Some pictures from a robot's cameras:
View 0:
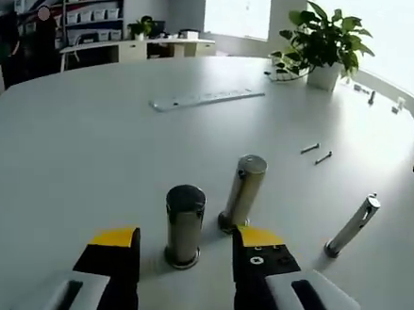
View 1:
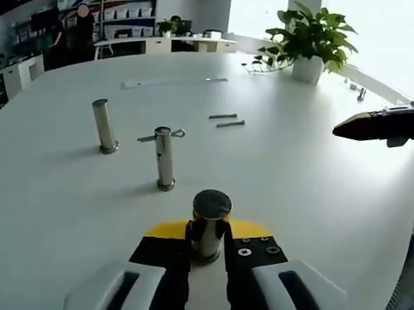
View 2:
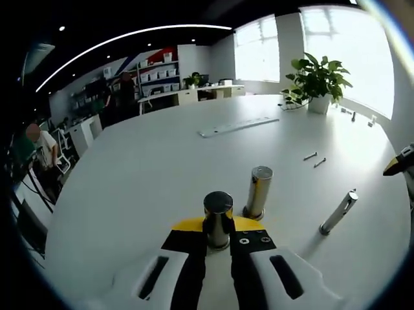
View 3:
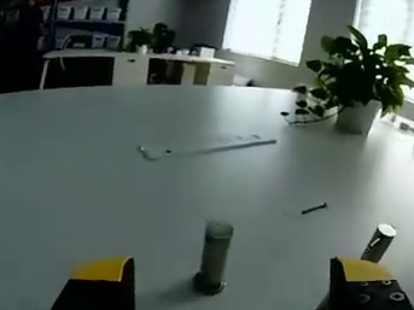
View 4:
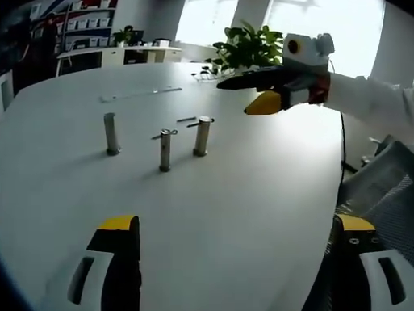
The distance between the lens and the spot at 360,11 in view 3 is 2.0 m.
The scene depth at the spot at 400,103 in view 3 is 0.7 m.
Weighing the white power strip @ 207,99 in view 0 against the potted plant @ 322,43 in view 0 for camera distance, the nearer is the white power strip.
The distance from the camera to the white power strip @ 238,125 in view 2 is 0.4 m.
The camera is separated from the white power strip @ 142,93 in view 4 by 0.5 m.
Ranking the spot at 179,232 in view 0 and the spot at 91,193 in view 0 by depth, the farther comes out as the spot at 91,193 in view 0.
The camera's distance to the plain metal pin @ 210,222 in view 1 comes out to 0.1 m.
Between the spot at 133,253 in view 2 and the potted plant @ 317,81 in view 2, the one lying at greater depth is the potted plant @ 317,81 in view 2.
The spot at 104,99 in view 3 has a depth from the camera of 0.7 m.
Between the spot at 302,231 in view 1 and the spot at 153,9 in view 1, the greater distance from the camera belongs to the spot at 153,9 in view 1.
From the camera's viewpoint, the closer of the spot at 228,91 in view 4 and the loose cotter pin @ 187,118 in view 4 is the loose cotter pin @ 187,118 in view 4.
